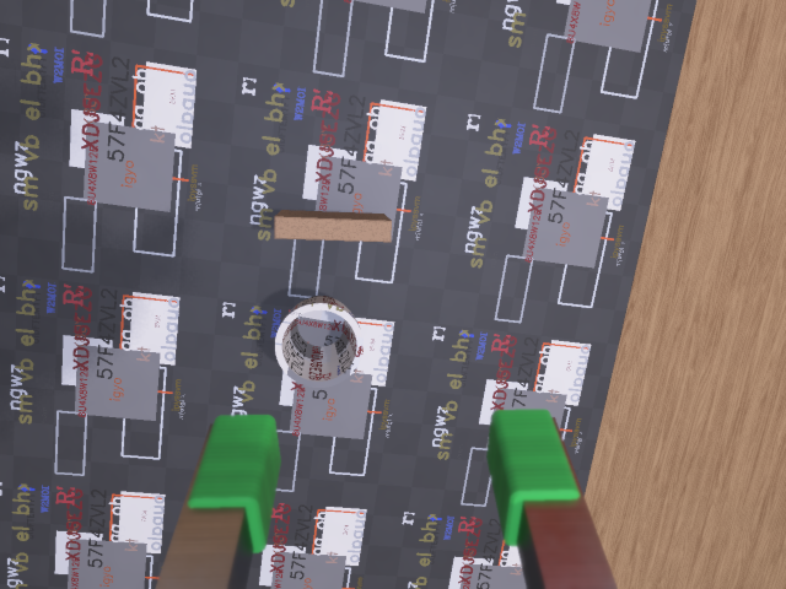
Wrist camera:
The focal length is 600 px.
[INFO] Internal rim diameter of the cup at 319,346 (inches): 2.0in
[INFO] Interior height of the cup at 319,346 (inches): 2.3in
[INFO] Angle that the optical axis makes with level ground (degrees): 76°
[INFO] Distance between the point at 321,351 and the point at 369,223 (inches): 4.7in
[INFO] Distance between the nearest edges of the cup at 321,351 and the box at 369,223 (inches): 1.7in
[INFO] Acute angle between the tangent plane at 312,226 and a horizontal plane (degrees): 0°
